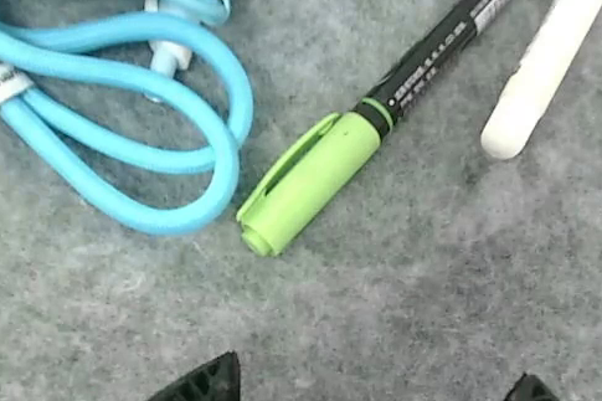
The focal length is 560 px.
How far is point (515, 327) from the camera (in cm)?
14.7
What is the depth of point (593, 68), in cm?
15.5
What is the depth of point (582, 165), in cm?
15.3
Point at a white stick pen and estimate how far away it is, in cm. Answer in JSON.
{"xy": [544, 73], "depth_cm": 14.1}
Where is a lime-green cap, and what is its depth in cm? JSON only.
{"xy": [314, 178], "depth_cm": 13.1}
